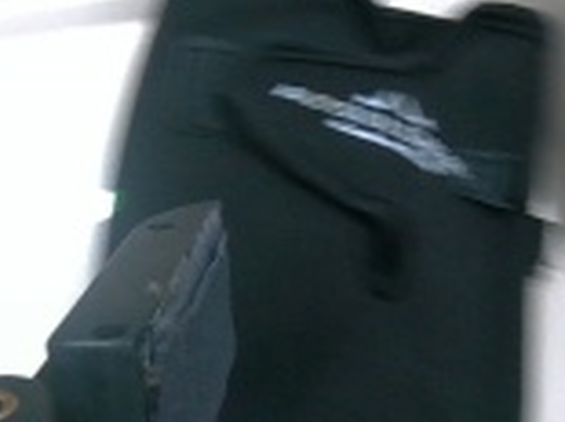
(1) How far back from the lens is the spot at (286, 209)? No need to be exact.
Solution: 18 cm
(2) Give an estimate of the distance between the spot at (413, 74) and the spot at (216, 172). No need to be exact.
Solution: 5 cm
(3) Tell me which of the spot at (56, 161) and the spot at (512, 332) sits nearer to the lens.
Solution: the spot at (512, 332)
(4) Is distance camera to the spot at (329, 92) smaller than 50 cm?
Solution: yes
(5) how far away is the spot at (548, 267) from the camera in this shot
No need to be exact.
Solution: 20 cm
